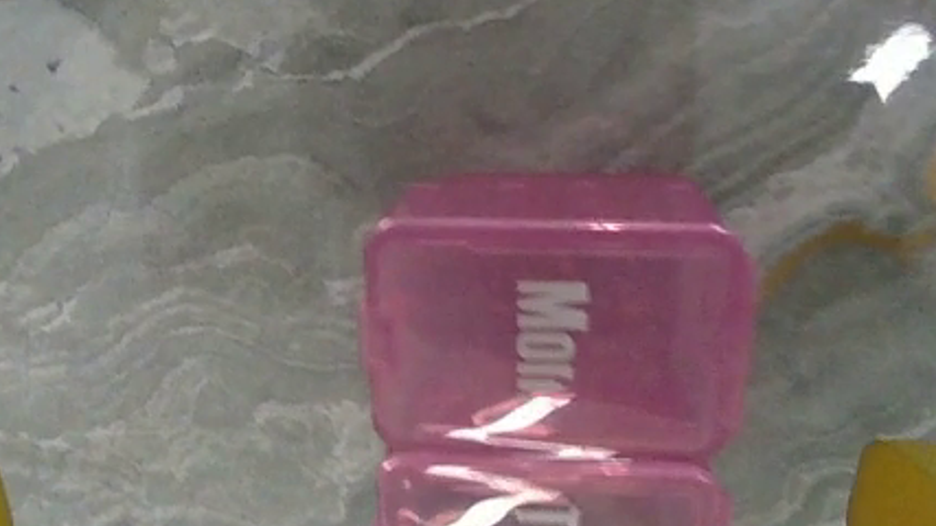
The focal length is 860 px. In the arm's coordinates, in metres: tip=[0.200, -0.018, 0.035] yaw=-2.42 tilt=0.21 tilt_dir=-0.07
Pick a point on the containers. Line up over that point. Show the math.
Containers: pixel (551, 428)
Going straight down, the gripper lands at: (435, 469)
Offset right in the picture ≈ 0.014 m
Offset up in the picture ≈ 0.007 m
Picture right, in the arm's axes = (cos(yaw), sin(yaw)) = (cos(-2.42), sin(-2.42)) = (-0.751, -0.661)
Picture up, in the arm's axes = (-sin(yaw), cos(yaw)) = (0.661, -0.751)
Move = offset right × picture right + offset up × picture up = 0.014 × (-0.751, -0.661) + 0.007 × (0.661, -0.751) = (-0.006, -0.015) m
Goal = tip + move = (0.200, -0.018) + (-0.006, -0.015) = (0.194, -0.033) m
Length of the move = √((-0.006)² + (-0.015)²) = 0.016 m
Lined up already (within 0.02 m)? 0.016 < 0.02, so yes
